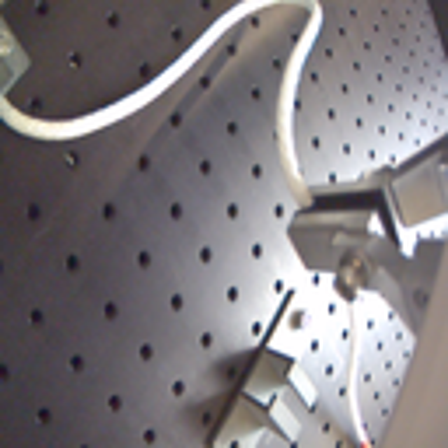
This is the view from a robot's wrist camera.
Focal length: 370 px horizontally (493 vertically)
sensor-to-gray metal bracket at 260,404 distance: 191mm
